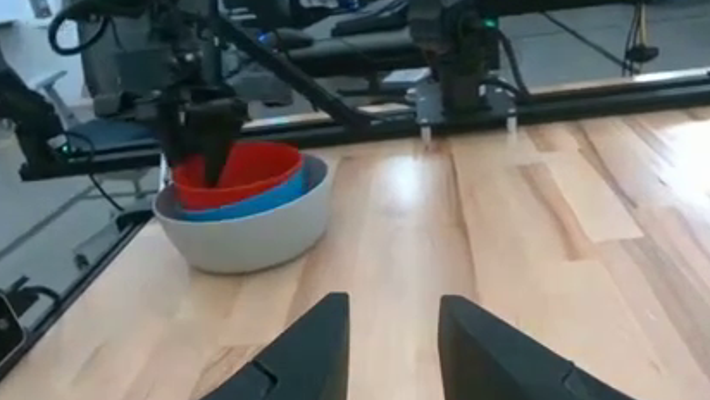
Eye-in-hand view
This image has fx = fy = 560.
lens-to-pixel 114,128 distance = 86.0 cm.
closer: pixel 628,188 or pixel 554,338 = Pixel 554,338.
the light blue bowl at 274,200 depth (from camera) = 46.5 cm.
pixel 707,359 to the light blue bowl at 274,200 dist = 32.0 cm.
straight-line distance pixel 554,338 to pixel 114,128 = 74.1 cm.
pixel 443,7 depth value = 65.5 cm.
nearest to cam (pixel 685,9|pixel 707,359) = Pixel 707,359.
3D distance between pixel 628,188 and pixel 685,9 = 562.9 cm.
